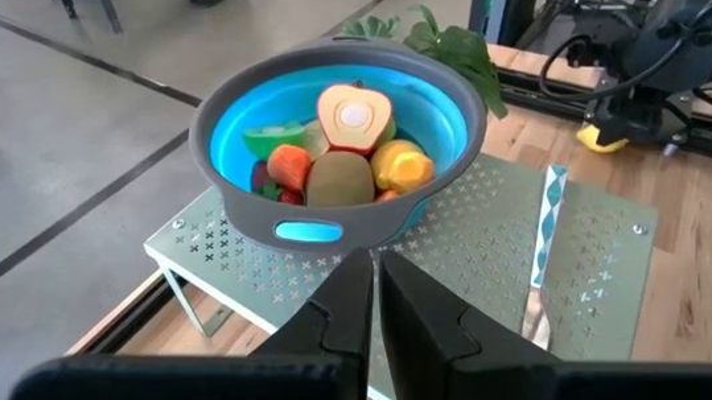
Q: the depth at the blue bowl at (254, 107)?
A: 13.3 inches or so.
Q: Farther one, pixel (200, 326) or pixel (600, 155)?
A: Farther: pixel (600, 155)
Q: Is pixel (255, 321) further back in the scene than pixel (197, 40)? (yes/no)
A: No
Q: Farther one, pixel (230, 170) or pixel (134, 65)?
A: Pixel (134, 65) lies farther out.
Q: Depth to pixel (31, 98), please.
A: Estimated at 94.8 inches.
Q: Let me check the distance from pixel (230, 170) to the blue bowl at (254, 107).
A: Roughly 2.7 inches in a straight line.
